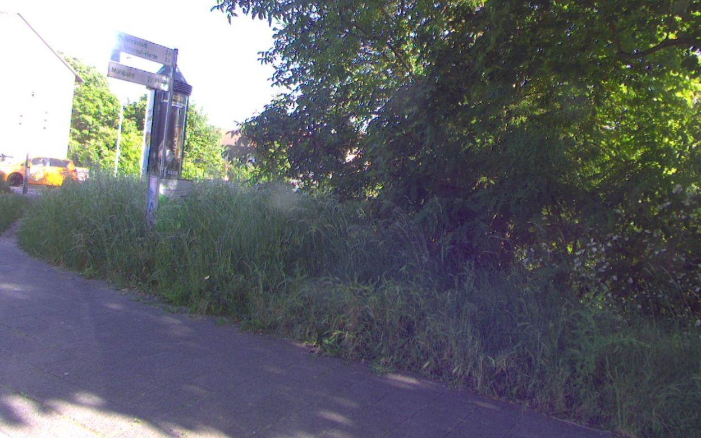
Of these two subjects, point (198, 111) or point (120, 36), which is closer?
point (120, 36)

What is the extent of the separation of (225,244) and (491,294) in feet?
10.1

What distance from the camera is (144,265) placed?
22.2 ft

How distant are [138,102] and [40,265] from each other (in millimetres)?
37905

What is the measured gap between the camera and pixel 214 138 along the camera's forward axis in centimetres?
4604

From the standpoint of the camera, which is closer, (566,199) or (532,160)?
(532,160)

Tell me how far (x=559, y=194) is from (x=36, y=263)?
23.0ft

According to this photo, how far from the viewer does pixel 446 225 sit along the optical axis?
7.57 m

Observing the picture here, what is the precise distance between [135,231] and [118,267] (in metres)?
0.60

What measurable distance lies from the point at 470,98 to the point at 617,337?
3.83 metres

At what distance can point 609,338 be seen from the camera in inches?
195

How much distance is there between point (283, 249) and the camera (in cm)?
647

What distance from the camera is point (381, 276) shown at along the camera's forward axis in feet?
20.9

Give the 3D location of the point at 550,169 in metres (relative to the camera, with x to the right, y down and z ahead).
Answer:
(2.67, -0.65, 7.39)

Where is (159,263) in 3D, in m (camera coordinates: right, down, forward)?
(-2.27, 0.50, 6.57)

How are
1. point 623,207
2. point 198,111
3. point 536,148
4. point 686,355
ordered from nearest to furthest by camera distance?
point 686,355, point 536,148, point 623,207, point 198,111

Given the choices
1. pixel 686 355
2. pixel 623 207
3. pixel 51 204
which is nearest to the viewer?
pixel 686 355

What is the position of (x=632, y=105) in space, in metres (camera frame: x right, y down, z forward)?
(6.40, -2.50, 12.55)

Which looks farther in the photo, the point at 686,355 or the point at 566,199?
the point at 566,199

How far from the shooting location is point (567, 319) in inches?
197

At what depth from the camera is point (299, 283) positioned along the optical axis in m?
5.76

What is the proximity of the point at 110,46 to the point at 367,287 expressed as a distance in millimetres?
4420

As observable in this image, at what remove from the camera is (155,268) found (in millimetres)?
6801
